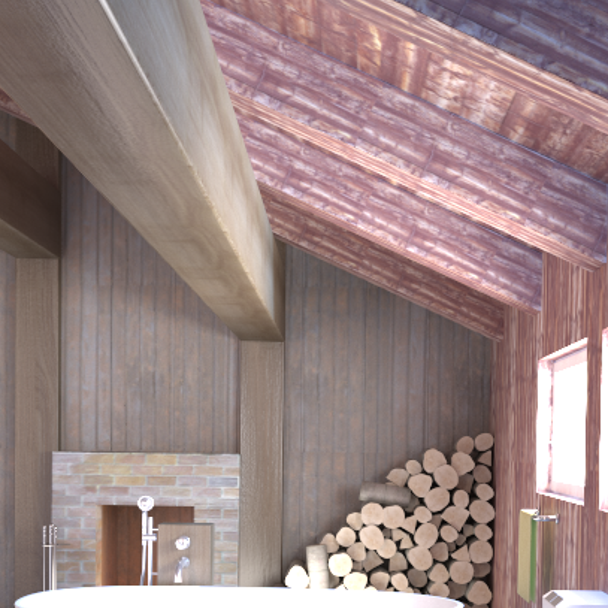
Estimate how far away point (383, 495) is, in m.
7.646
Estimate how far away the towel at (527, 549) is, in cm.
545.9
